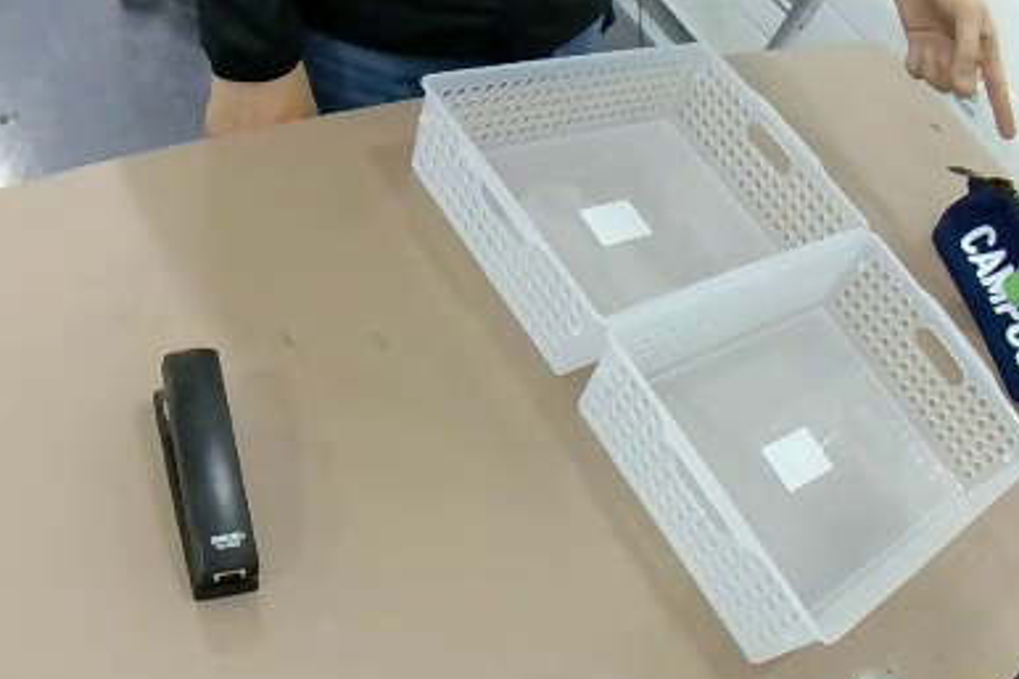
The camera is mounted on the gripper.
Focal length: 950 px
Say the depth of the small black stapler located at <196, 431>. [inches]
The depth is 16.8 in.
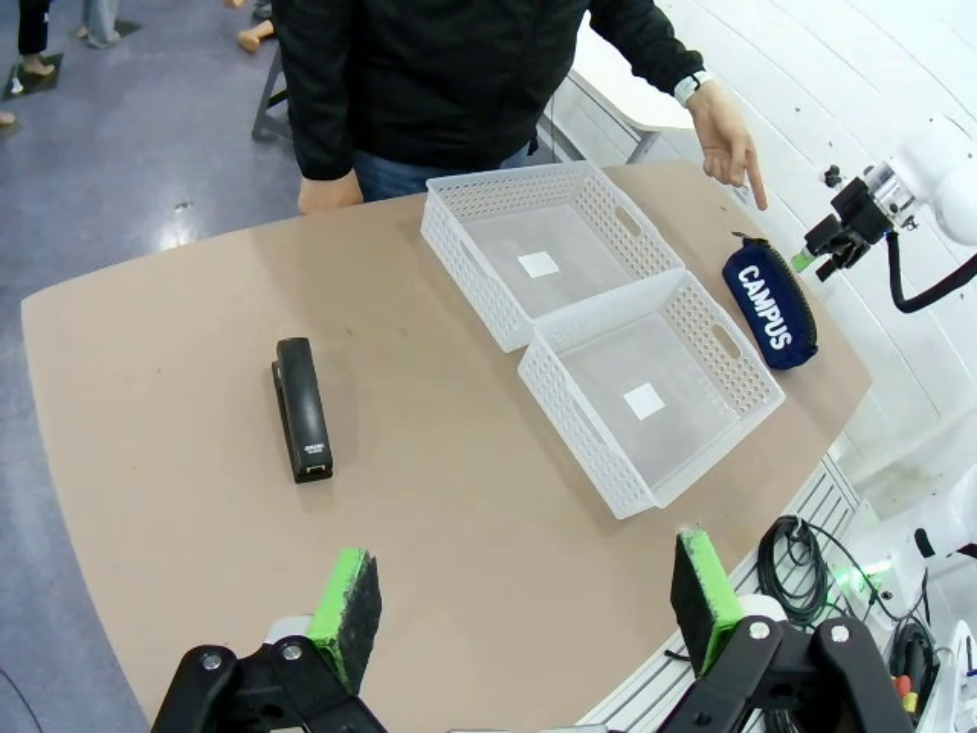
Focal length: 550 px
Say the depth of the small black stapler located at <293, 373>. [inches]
The depth is 16.8 in.
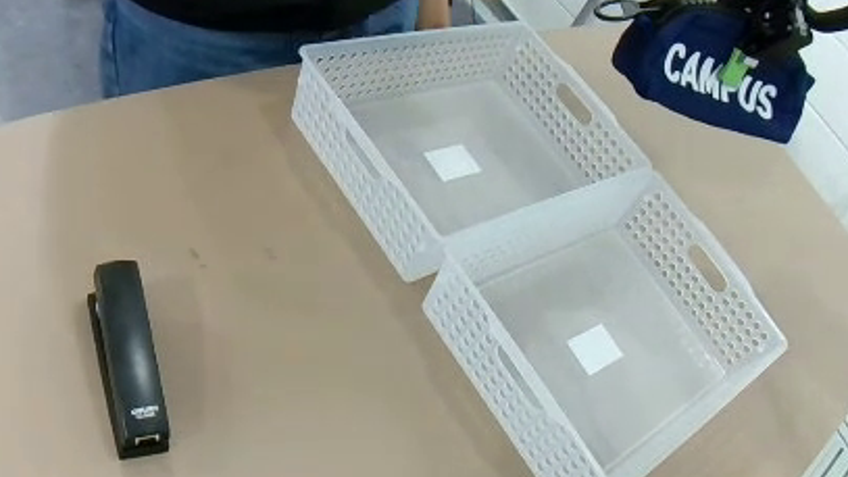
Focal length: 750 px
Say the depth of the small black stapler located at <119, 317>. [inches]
The depth is 16.8 in.
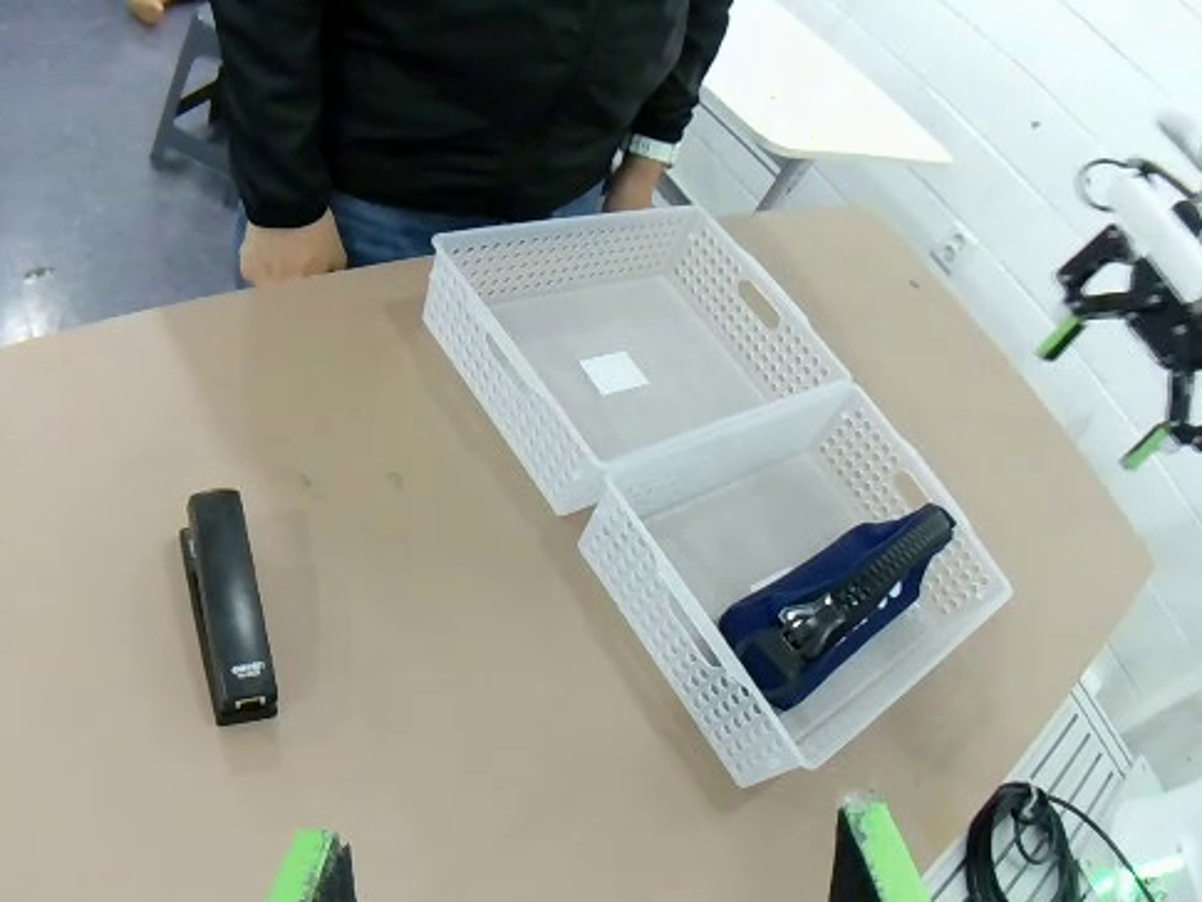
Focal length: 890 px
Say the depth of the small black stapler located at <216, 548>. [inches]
The depth is 16.8 in.
